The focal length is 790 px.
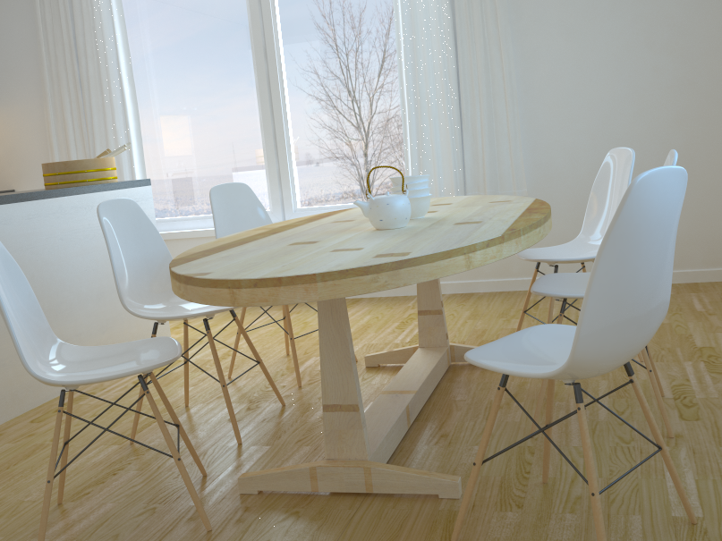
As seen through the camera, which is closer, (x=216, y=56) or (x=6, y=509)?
(x=6, y=509)

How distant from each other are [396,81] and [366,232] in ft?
9.31

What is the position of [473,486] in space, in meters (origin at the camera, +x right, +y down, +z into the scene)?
(0.28, 0.53, 1.97)

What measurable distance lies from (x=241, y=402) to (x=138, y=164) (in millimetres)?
2869

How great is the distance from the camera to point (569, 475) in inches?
90.9

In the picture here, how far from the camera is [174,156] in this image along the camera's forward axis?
18.9ft

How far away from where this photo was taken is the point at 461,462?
2488mm

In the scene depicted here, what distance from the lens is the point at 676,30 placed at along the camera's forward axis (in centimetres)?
454

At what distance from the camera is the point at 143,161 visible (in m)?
5.69

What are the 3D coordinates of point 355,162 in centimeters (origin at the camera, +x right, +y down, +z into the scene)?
(-4, -74, 536)

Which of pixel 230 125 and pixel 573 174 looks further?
pixel 230 125

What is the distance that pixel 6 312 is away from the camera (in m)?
2.06

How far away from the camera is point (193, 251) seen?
255 cm

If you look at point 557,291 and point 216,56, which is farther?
point 216,56

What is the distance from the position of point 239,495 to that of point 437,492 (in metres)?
0.61

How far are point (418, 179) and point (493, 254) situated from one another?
2.57 feet

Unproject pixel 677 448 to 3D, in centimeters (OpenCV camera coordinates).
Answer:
(97, 54, 241)

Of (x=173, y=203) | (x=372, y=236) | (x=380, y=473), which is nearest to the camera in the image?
(x=380, y=473)

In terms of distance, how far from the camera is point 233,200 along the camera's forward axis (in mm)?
3835

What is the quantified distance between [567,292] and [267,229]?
1.17m

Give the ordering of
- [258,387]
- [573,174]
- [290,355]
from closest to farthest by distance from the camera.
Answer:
[258,387] < [290,355] < [573,174]

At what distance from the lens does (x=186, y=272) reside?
2069 mm

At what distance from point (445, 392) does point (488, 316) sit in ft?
4.30
